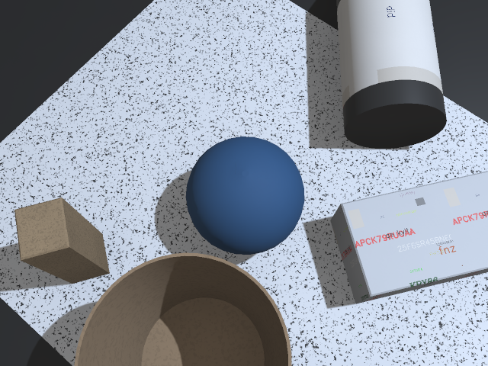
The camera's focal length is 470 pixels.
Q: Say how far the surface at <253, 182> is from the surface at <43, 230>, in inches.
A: 4.0
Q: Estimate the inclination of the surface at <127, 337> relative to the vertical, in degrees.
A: 4
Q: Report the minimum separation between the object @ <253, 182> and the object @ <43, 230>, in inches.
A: 2.2
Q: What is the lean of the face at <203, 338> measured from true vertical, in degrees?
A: 90
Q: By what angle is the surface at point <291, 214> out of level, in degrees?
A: 63
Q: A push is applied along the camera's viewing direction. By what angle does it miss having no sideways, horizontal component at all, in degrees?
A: 21
